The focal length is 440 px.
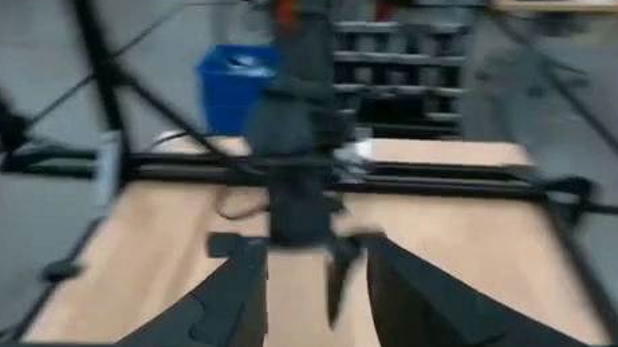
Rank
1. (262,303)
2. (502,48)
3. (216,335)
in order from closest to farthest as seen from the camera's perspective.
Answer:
(216,335)
(262,303)
(502,48)

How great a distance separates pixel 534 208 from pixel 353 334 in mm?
402

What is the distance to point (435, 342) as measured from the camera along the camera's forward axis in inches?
2.77

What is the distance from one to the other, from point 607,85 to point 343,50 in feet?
6.78

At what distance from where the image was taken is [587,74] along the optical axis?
10.916ft

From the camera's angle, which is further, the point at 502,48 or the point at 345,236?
the point at 502,48

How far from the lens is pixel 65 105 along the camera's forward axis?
2932 mm

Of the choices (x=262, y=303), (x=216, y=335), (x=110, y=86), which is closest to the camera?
(x=216, y=335)

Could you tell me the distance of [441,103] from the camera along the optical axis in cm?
243.5

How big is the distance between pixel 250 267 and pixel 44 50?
14.933 feet

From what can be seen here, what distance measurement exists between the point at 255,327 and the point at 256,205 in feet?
2.21

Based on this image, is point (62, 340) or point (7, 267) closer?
point (62, 340)

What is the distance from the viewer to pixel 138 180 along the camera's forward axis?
0.81 m

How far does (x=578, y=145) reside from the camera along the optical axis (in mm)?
2538

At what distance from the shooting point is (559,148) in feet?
8.29

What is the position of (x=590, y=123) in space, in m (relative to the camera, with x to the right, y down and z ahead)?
(1.686, -0.297, 2.752)

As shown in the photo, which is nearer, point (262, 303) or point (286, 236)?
point (262, 303)

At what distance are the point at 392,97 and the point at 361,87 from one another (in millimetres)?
175

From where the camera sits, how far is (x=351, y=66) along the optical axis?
2.34m

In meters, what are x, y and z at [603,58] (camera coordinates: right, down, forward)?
(2.285, -0.896, 3.577)

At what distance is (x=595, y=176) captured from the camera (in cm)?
229.6

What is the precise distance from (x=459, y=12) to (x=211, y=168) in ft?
5.84

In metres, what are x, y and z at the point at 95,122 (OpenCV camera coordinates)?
(-1.390, -0.332, 2.713)
